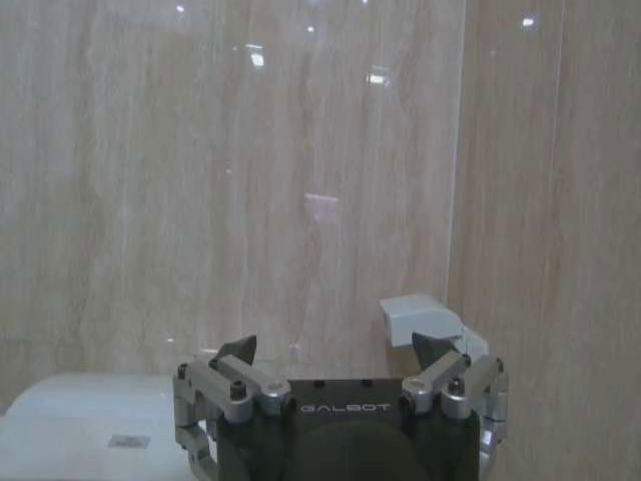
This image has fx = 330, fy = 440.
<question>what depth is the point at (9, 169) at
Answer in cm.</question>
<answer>55.5 cm</answer>
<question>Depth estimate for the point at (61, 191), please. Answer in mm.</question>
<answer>559 mm</answer>
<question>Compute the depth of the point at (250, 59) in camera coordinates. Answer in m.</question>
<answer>0.582 m</answer>
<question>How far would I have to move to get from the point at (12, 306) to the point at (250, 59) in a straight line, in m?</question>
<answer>0.518 m</answer>
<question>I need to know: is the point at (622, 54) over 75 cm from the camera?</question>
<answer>Nope</answer>
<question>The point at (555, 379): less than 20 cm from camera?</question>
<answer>Nope</answer>
